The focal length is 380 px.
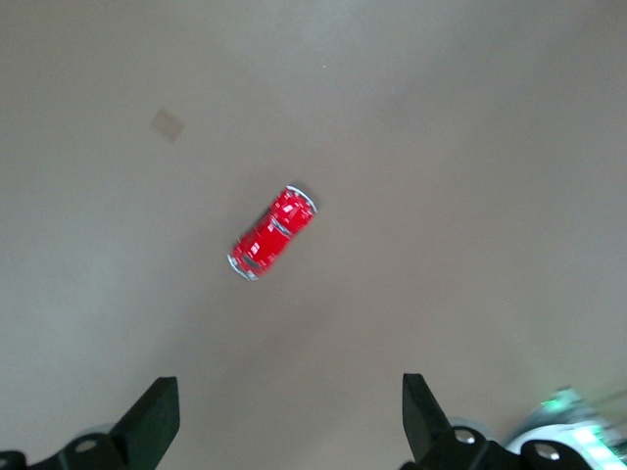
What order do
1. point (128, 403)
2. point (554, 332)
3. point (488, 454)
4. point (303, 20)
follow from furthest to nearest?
point (554, 332) → point (128, 403) → point (303, 20) → point (488, 454)

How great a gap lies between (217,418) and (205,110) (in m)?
0.384

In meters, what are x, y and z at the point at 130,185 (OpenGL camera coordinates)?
(-0.200, 0.058, -0.406)

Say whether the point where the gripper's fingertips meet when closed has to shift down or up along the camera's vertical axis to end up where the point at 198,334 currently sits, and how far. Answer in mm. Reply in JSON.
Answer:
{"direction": "down", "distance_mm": 54}

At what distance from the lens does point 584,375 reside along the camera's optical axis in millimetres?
555

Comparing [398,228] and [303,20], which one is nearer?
[303,20]

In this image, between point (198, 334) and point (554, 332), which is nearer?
point (198, 334)

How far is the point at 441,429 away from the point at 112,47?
1.404 ft

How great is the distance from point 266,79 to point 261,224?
0.153m

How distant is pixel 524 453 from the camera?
98 mm

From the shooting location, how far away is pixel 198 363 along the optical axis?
1.544ft

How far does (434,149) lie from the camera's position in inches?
17.22

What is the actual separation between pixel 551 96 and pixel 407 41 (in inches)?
7.30

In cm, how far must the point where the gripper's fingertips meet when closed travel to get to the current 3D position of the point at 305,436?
41.2

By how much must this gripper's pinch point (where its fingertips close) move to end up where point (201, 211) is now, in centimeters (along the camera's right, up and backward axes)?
(-11.8, 9.3, -26.0)

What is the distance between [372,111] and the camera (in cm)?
41.8

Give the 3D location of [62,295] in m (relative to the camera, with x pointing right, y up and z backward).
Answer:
(-0.289, -0.064, -0.427)

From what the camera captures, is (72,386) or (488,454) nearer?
(488,454)

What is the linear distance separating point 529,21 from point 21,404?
73.7 cm

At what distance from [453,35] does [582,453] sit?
0.593 metres

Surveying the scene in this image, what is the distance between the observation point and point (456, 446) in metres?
0.100

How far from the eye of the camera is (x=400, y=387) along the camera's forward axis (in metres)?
0.518

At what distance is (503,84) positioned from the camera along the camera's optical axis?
16.85 inches

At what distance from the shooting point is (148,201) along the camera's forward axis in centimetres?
41.3

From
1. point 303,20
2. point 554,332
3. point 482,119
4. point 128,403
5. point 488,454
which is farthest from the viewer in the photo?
point 554,332

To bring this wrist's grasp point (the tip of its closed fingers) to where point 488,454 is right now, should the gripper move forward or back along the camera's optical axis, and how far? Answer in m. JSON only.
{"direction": "back", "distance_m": 0.066}

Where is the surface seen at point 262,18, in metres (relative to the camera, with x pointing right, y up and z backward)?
(-0.055, 0.223, -0.380)
